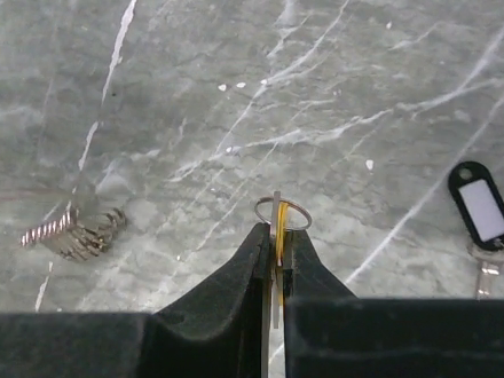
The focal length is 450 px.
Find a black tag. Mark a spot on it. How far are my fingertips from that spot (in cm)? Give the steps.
Where the fingertips would meet: at (291, 231), depth ≈ 14.9 cm
Black tag: at (483, 212), depth ≈ 23.2 cm
Ahead = object depth - fingertip depth = 23.2 - 14.9 = 8.3 cm
Right of the fingertips ≈ 9.8 cm
Down from the fingertips ≈ 0.0 cm
Distance = sqrt(ahead^2 + right^2 + down^2) = sqrt(8.3^2 + 9.8^2 + 0.0^2) = 12.8 cm
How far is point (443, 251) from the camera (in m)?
0.24
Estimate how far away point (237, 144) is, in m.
0.25
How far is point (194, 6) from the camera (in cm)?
25.7
